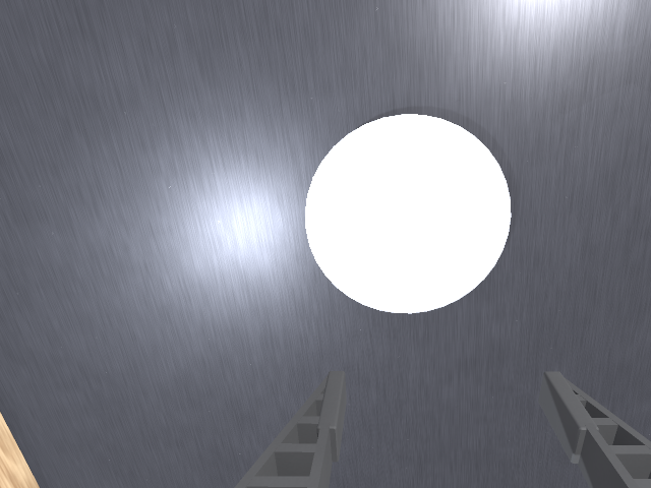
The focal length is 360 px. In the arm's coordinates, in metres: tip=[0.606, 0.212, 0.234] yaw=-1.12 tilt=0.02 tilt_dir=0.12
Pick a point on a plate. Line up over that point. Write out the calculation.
Plate: at (408, 214)
Going straight down, the gripper lands at: (401, 213)
Error right in the picture ≈ 0.008 m
Error up in the picture ≈ 0.000 m
Picture right, in the arm's axes = (cos(yaw), sin(yaw)) = (cos(-1.12), sin(-1.12)) = (0.436, -0.900)
Picture up, in the arm's axes = (-sin(yaw), cos(yaw)) = (0.900, 0.436)
Move = error right × picture right + error up × picture up = 0.008 × (0.436, -0.900) + 0.000 × (0.900, 0.436) = (0.003, -0.007) m
Target = tip + move = (0.606, 0.212) + (0.003, -0.007) = (0.609, 0.205) m
Distance to move = √(0.003² + (-0.007)²) = 0.008 m
Already lined up (within 0.02 m)? 0.008 < 0.02, so yes
